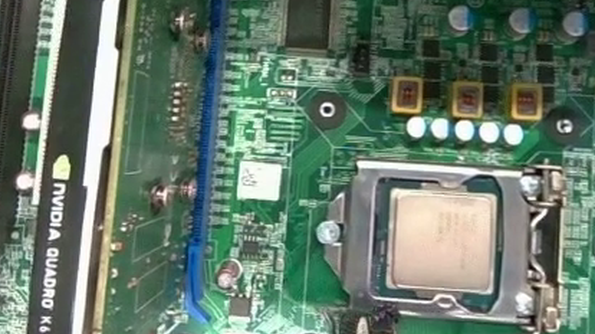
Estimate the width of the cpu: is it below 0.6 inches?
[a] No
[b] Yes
[a] No
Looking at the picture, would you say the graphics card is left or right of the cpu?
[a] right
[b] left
[b] left
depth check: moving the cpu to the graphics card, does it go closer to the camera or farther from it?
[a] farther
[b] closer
[b] closer
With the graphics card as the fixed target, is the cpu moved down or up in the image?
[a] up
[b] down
[a] up
